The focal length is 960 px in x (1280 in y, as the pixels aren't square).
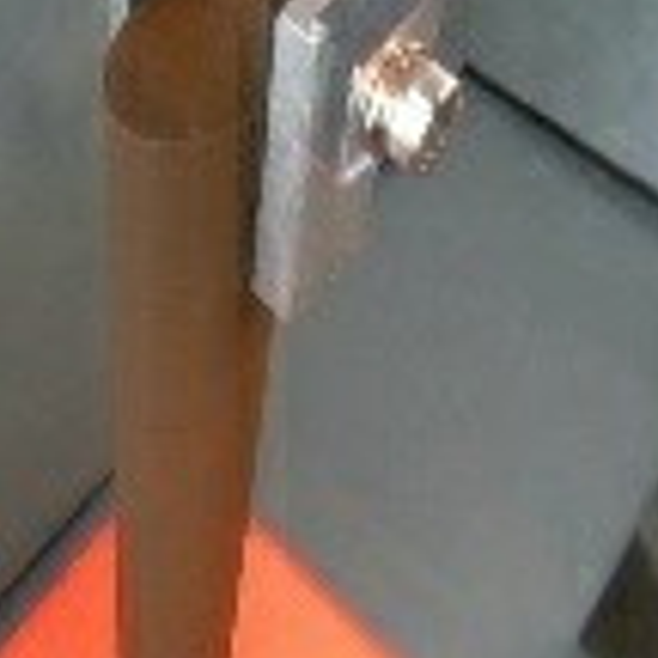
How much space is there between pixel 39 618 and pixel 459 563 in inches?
8.06

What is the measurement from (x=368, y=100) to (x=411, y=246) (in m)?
0.46

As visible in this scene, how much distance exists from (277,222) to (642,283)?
0.49 m

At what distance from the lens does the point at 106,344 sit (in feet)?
1.53

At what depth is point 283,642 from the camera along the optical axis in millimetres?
388

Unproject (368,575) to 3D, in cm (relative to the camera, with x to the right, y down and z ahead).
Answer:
(1.8, 8.9, 46.5)

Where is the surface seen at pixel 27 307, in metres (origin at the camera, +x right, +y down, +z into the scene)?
(-0.143, -0.008, 0.438)

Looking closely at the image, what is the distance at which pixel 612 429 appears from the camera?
525 mm

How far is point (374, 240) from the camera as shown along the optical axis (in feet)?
1.88

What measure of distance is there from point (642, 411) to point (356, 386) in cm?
15.0

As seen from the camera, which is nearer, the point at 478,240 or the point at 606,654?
the point at 606,654

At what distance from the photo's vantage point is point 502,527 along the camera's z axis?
1.601 feet

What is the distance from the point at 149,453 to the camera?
165mm

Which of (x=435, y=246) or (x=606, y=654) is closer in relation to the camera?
(x=606, y=654)

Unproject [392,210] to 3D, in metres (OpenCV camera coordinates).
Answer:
(0.036, -0.053, 0.587)

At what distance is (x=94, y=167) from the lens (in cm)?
46.2

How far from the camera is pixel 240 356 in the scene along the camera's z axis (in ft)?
0.52

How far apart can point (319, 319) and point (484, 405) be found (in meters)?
0.09

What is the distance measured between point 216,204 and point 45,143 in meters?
0.34

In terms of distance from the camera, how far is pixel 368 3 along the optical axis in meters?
0.11
